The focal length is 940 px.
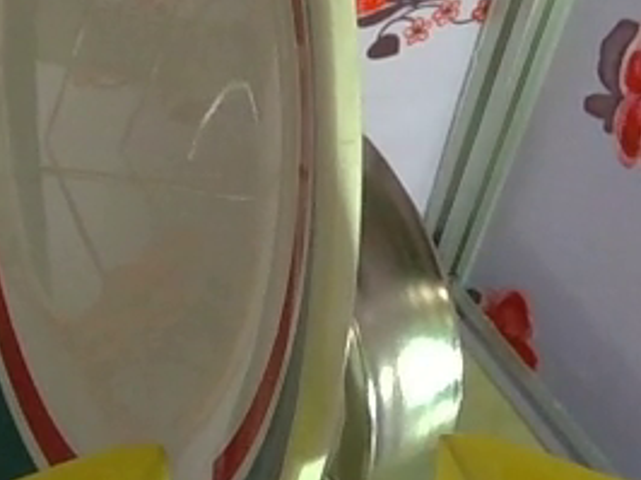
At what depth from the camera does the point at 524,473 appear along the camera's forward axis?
0.277ft

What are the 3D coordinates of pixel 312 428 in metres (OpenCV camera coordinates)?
(-0.001, 0.019, 0.101)

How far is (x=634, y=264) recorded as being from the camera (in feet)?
1.96

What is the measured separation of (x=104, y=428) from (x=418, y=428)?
61 mm

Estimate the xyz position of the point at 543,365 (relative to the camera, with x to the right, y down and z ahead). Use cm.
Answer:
(16.2, 8.9, 70.6)

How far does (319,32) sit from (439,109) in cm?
55.7

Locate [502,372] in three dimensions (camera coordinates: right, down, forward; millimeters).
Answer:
(124, 89, 665)

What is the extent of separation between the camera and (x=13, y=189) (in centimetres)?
21.1

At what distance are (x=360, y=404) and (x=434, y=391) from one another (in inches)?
0.47

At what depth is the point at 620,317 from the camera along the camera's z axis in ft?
2.04

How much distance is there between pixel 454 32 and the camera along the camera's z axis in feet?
1.92

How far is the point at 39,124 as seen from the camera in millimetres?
197

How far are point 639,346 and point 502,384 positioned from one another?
94mm

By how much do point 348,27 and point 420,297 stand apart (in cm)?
6.9

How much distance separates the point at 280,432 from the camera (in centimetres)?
10.6

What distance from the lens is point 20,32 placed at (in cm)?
19.9

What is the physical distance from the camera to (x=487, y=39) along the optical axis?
0.60 meters
